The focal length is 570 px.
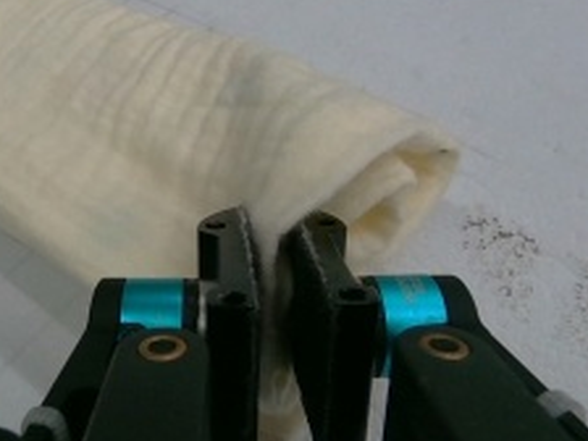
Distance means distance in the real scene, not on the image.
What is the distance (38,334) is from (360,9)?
0.481 ft

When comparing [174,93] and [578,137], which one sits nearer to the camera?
[174,93]

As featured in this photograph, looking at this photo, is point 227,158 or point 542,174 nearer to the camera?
point 227,158

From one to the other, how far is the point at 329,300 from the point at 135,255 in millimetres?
43

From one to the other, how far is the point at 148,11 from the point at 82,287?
0.11 metres

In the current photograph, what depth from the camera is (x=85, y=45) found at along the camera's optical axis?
14.6 centimetres

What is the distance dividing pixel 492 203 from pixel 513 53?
58 millimetres

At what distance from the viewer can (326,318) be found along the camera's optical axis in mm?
77

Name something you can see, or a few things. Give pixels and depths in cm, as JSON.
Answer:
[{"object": "cloth", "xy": [45, 90], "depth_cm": 13.6}]

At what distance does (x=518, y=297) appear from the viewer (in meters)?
0.14

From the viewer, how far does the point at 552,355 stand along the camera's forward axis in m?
0.13

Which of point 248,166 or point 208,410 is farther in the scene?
point 248,166

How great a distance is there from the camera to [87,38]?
5.84 inches

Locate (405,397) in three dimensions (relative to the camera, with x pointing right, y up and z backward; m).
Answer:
(0.013, -0.021, -0.069)

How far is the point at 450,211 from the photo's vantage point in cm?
15.1

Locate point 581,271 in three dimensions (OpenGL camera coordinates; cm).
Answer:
(6.5, -1.2, -14.1)

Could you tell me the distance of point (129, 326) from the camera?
0.08 metres

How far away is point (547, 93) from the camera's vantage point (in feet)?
0.57
